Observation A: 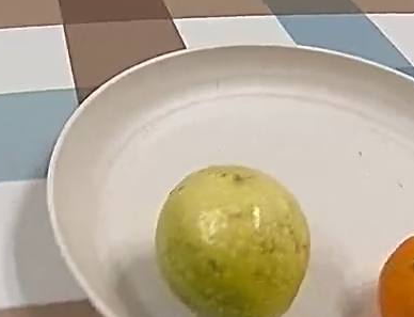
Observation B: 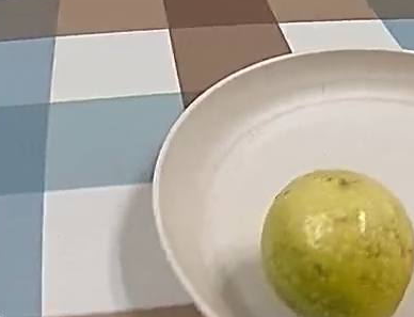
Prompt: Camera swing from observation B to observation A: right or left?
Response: Right.

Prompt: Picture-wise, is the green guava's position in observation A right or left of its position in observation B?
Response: Left.

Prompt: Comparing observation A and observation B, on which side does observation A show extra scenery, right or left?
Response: Right.

